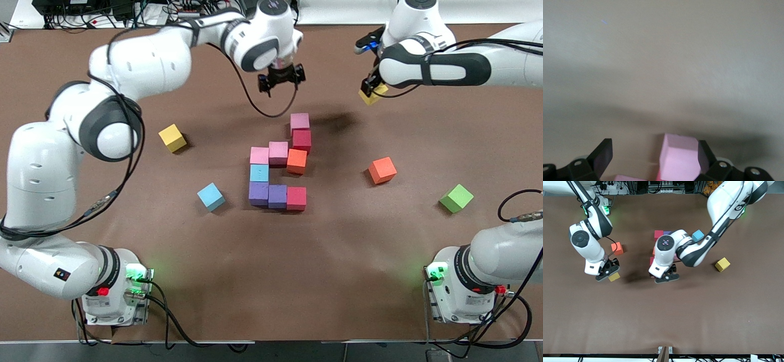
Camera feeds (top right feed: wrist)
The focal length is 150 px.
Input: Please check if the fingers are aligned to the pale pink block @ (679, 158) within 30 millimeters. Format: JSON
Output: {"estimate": false}
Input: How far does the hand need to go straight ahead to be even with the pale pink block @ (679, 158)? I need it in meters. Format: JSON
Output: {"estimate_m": 0.063}
